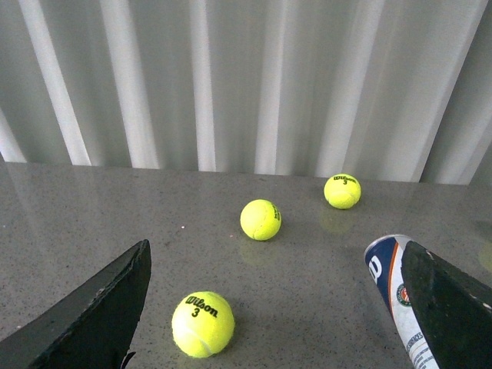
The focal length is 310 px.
[request] So is the can @ x=383, y=254 left of the fingers, or right of them? Answer in a sentence.
[reply] The answer is right.
[request] Should the TCP slide left or right to align with the ball @ x=202, y=324? Tell me briefly.
[reply] Left!
[request] how far do the fingers have to go forward to get to the can @ x=383, y=254
No need to be exact. Tell me briefly.
[reply] Estimated 0.19 metres.
[request] How far to go forward till I'm level with the ball @ x=202, y=324? No need to be exact. Tell me briefly.
[reply] 0.12 metres.
